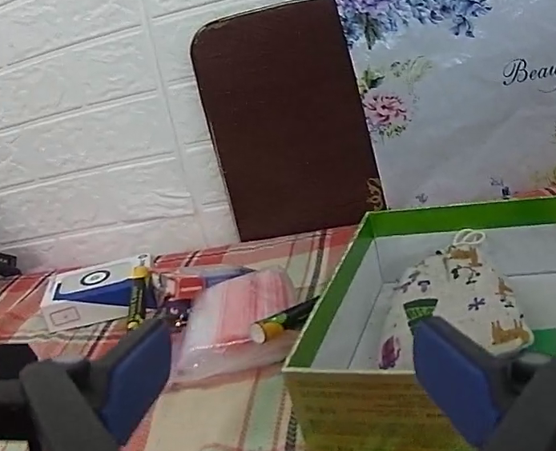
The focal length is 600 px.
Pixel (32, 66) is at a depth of 64 cm.
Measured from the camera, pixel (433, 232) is 46 cm away.
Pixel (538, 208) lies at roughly 42 cm from the camera.
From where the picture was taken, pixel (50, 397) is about 8 cm away.
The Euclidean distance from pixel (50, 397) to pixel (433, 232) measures 41 cm.
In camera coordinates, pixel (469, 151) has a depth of 61 cm.
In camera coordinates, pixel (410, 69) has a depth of 58 cm.
